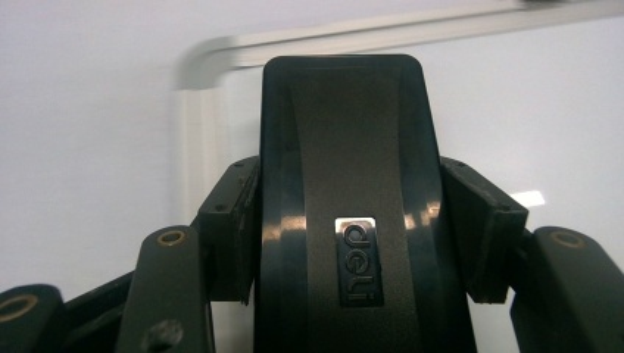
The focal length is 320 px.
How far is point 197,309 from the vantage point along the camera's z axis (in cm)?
4.9

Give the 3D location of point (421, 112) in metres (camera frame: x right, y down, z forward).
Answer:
(0.032, -0.019, 0.093)

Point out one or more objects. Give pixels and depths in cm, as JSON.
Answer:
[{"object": "black whiteboard eraser", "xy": [346, 199], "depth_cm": 8.2}]

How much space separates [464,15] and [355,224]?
118 millimetres

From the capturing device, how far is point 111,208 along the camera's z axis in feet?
0.401

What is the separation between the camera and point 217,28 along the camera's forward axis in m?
0.157

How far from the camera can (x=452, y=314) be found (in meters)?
0.071

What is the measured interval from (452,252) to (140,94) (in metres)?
0.140

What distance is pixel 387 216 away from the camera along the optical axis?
0.263ft

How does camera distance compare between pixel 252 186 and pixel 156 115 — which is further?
pixel 156 115

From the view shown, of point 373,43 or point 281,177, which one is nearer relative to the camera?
point 281,177

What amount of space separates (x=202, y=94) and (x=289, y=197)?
0.070 meters

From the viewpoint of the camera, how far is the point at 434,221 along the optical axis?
80mm

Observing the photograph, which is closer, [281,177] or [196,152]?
[281,177]

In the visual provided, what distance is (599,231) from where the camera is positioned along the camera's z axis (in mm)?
109

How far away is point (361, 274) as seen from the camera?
0.074m

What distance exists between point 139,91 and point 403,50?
11.9 centimetres

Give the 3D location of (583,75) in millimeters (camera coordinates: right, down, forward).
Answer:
(113, -42, 132)
